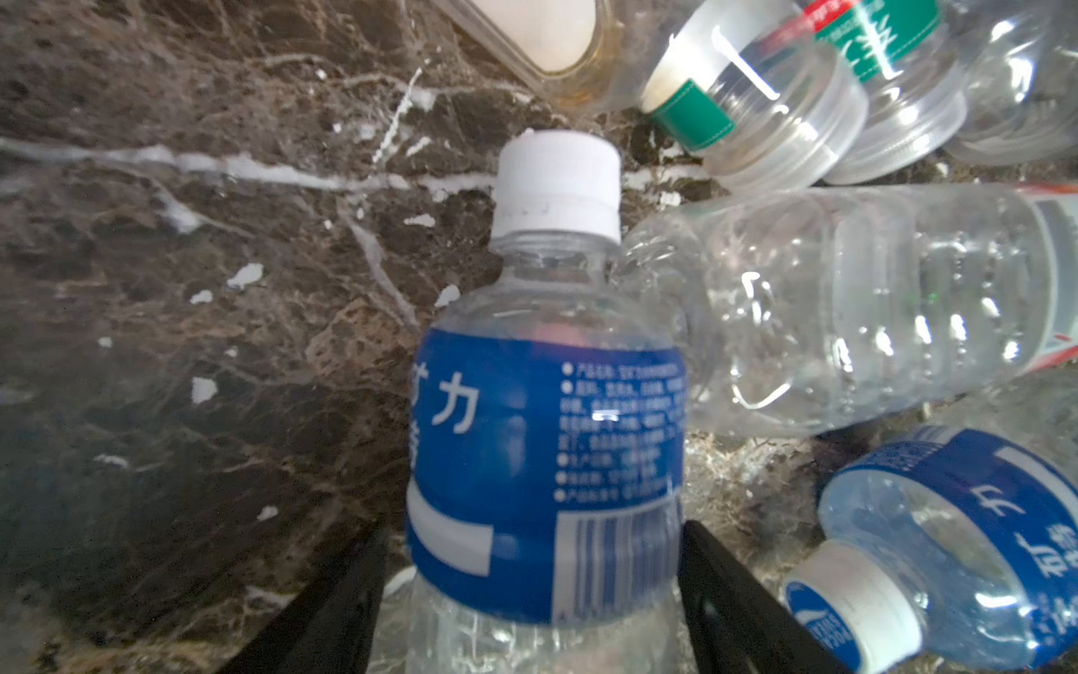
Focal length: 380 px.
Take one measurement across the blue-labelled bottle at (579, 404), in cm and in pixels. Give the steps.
True span ≈ 5.3 cm
Endpoints: (412, 400), (684, 408)
Span in the image = √((684 − 412)² + (408 − 400)²) = 272 px
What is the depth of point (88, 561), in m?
0.096
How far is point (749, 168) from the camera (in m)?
0.111
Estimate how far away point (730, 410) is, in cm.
8.4
